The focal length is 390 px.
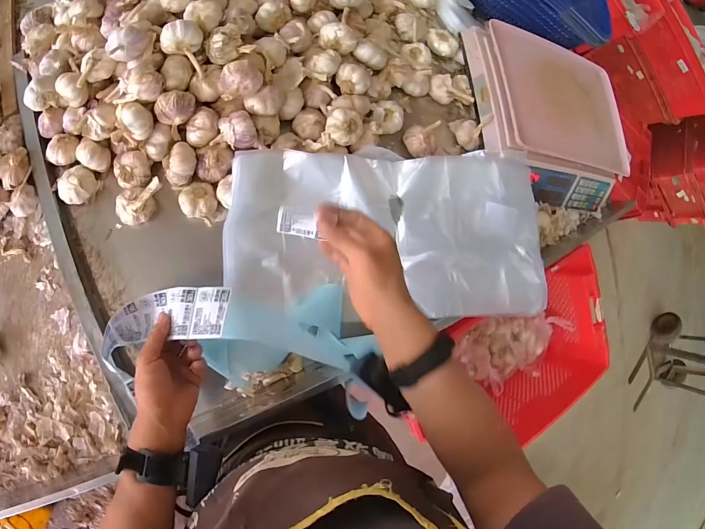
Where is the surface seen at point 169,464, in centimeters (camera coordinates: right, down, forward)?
(-18.1, 20.0, 32.0)

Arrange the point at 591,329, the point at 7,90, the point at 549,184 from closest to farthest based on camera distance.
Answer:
the point at 7,90
the point at 549,184
the point at 591,329

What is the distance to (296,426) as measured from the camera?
1.527 ft

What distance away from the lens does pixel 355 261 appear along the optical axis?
37.9 cm

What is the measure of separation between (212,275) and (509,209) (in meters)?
0.450

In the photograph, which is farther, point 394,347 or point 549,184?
point 549,184

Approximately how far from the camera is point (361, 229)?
404 mm

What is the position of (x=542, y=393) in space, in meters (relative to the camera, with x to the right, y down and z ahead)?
(0.643, 0.395, 1.114)

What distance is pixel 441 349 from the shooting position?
375 mm

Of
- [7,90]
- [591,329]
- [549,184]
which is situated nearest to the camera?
[7,90]

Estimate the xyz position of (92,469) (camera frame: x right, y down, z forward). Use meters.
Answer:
(-0.381, 0.303, 0.419)

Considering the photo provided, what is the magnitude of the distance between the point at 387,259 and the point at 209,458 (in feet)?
0.898

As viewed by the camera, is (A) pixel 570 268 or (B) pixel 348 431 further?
(A) pixel 570 268

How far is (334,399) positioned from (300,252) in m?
0.207

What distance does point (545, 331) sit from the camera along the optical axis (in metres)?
1.160

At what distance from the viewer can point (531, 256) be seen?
0.560m

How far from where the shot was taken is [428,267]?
559 mm

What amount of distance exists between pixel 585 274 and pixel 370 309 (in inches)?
37.30

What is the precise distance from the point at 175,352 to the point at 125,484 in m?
0.167

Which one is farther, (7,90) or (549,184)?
(549,184)

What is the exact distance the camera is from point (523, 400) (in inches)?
43.44

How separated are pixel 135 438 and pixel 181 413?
59 mm

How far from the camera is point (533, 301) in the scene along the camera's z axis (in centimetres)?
55.5
